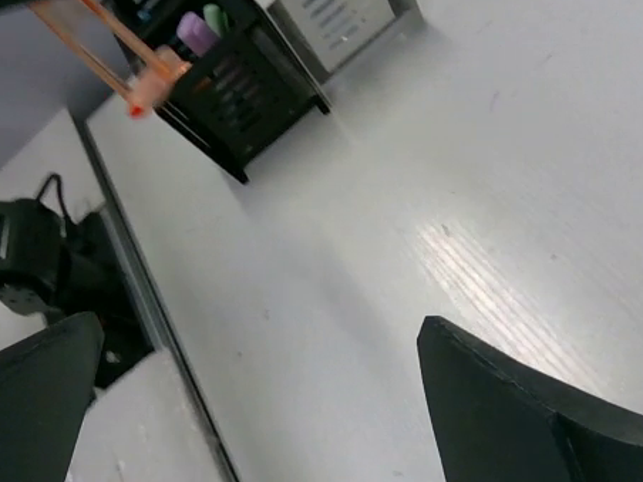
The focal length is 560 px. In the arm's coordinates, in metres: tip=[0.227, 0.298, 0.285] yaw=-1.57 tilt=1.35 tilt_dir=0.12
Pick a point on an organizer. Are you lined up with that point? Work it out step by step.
Organizer: pixel (242, 93)
Spot straight below the gripper: (471, 444)
Gap right in the image: about -0.131 m
Gap up in the image: about 0.281 m
Image right, in the arm's axes = (cos(yaw), sin(yaw)) = (cos(-1.57), sin(-1.57)) = (0.001, -1.000)
Image up, in the arm's axes = (-sin(yaw), cos(yaw)) = (1.000, 0.001)
Move = gap right * image right + gap up * image up = -0.131 * (0.001, -1.000) + 0.281 * (1.000, 0.001) = (0.281, 0.131) m
New position = tip + move = (0.227, 0.298) + (0.281, 0.131) = (0.508, 0.429) m
Distance to move = sqrt(0.281^2 + 0.131^2) = 0.310 m
Lined up (within 0.02 m)? 0.310 >= 0.02, so no
